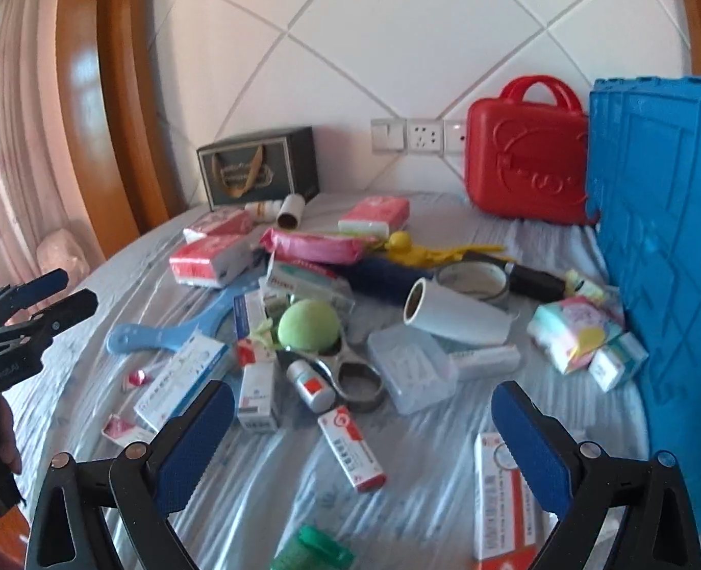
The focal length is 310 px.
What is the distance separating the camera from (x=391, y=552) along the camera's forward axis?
0.529ft

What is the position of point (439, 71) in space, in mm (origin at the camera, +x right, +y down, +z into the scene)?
(190, -471, 556)

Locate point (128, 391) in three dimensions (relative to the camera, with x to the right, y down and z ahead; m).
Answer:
(-0.271, 0.127, 0.296)

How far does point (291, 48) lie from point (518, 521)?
35.05 inches

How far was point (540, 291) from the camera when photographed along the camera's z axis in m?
0.345

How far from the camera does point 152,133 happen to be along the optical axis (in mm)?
698

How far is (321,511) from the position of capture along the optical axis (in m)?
0.193

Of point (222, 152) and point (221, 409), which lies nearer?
point (221, 409)

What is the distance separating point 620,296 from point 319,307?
38.8cm

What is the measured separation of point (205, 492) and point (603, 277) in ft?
1.861

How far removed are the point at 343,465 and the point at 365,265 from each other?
0.264 metres

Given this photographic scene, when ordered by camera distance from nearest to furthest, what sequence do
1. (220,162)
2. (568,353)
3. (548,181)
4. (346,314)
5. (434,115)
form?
(568,353)
(346,314)
(548,181)
(434,115)
(220,162)

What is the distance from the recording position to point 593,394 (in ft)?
0.765

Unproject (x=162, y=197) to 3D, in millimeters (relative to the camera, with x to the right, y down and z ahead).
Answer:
(-557, -260, 786)

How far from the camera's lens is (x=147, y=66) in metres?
0.604

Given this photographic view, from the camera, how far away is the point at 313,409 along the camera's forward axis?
26.3cm

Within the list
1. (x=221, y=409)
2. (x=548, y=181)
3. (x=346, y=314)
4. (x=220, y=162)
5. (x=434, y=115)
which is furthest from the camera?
(x=220, y=162)

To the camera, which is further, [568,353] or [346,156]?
[346,156]

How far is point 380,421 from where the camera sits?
0.848ft

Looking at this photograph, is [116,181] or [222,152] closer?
[222,152]

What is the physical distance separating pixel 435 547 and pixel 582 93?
84.7 centimetres

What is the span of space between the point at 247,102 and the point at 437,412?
80.9 cm

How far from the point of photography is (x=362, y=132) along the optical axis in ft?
2.232
